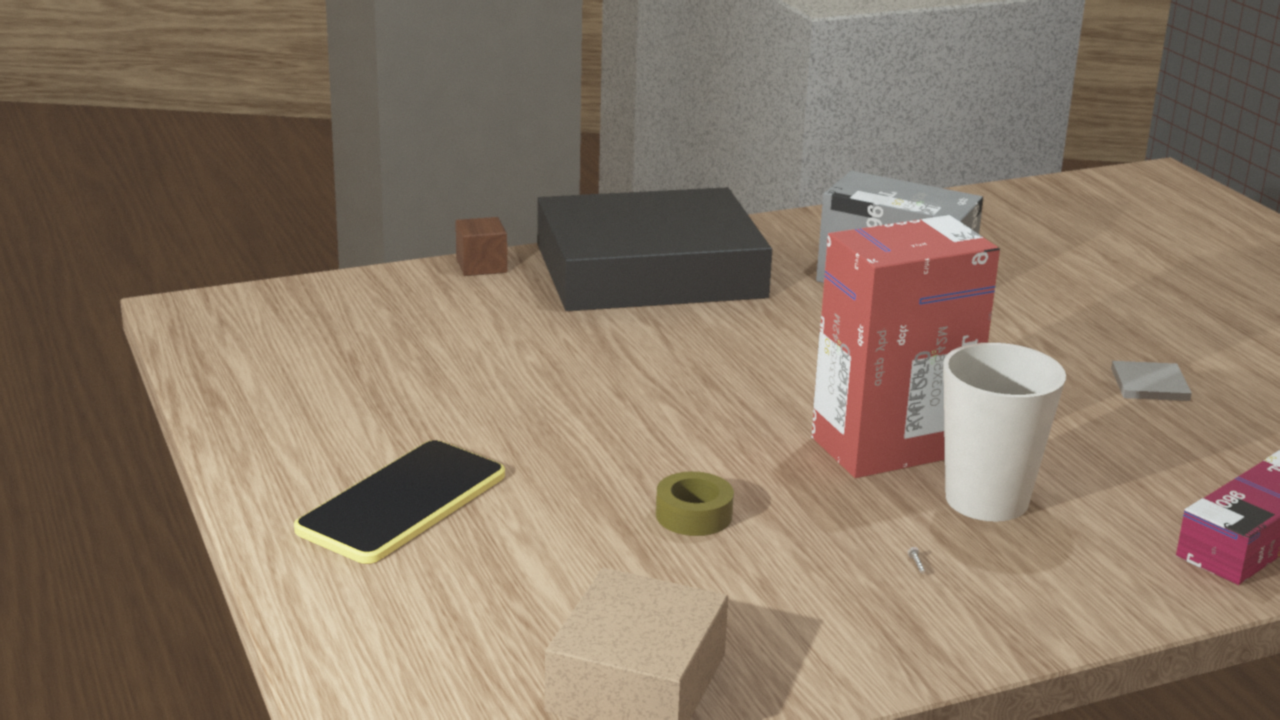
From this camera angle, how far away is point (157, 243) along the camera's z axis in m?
3.581

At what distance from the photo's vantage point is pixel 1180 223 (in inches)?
65.60

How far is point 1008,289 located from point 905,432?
13.38 inches

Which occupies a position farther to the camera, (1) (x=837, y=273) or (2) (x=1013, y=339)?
(2) (x=1013, y=339)

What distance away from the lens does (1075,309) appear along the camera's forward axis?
1486mm

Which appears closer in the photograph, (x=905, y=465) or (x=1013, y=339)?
(x=905, y=465)

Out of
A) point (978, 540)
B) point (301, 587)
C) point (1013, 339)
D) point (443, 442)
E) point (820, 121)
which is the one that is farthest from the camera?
point (820, 121)

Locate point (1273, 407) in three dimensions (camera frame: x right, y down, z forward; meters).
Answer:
(0.473, 0.035, 1.338)

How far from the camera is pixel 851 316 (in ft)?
3.914

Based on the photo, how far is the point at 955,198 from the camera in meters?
1.484

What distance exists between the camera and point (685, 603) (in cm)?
101.0

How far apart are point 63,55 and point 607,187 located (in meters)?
1.507

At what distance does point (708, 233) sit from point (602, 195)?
121mm

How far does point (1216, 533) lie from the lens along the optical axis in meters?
1.119

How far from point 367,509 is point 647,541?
0.182m

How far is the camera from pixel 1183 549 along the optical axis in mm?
1141

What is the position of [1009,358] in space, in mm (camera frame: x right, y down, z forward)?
(246, -1, 1195)
